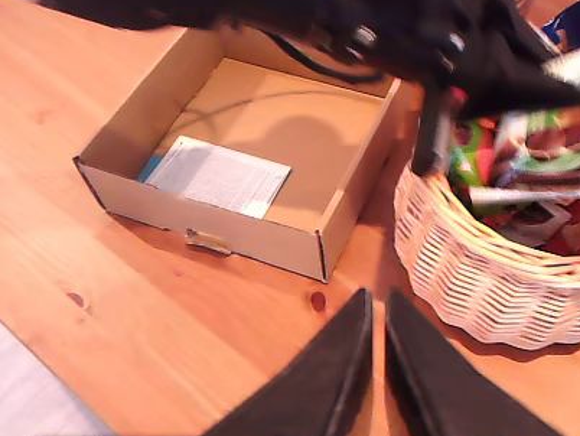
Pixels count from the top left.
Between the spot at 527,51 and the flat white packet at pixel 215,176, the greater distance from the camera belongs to the flat white packet at pixel 215,176.
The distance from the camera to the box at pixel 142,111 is fifty-five centimetres.
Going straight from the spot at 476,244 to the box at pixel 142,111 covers thirty-one centimetres.
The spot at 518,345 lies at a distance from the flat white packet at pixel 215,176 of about twenty-eight centimetres.
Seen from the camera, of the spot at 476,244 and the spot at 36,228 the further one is the spot at 36,228.
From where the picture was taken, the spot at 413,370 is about ten centimetres away.
